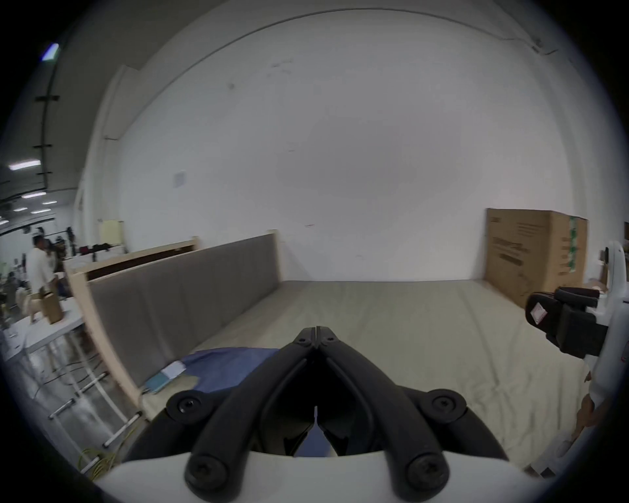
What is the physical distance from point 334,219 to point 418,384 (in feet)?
3.323

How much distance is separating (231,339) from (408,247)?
1.102 metres

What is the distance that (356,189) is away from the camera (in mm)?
1117

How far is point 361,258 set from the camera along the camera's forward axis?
119.5 centimetres

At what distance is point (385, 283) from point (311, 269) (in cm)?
50.8

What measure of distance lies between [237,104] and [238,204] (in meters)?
0.915

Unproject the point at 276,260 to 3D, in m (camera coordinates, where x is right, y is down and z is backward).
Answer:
(-0.266, 0.053, -1.251)

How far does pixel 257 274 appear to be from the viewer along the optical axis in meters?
1.021

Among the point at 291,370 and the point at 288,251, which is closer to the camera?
the point at 291,370

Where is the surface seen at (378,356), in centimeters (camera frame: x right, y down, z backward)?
(20.1, 32.9, -50.7)

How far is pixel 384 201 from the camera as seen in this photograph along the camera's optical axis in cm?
108.7

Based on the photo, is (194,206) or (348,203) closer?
(348,203)

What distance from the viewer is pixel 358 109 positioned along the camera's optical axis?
98.8 centimetres

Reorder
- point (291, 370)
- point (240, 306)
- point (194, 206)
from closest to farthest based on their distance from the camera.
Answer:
point (291, 370) < point (240, 306) < point (194, 206)

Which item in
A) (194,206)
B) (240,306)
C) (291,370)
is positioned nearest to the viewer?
(291,370)

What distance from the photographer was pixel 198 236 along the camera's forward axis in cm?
153.5

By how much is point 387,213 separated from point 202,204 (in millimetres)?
1518

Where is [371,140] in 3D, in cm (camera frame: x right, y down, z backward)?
(36.4, -71.3, -102.1)

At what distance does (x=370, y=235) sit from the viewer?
1.153 meters

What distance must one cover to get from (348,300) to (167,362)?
2.816 feet

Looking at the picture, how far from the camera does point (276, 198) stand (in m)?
1.264

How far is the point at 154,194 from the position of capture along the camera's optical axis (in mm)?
1642

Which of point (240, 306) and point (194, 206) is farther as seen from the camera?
point (194, 206)
